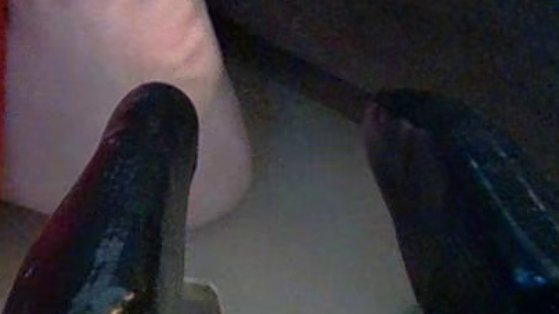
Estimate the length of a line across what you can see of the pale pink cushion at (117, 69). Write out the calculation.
Real size ≈ 10.3 cm
Edge pixels: (5, 66), (224, 73)
Size in pixels = √((224 − 5)² + (73 − 66)²) = 219 px
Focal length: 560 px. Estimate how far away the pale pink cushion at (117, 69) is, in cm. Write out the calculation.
Depth = focal length × real size ÷ size in pixels = 560 × 10.3 ÷ 219 = 26.3 cm
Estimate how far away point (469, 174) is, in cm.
6.7
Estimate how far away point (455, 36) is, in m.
0.24
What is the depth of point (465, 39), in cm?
23.8
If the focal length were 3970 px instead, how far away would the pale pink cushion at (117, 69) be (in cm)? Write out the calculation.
Depth = focal length × real size ÷ size in pixels = 3970 × 10.3 ÷ 219 = 186.7 cm
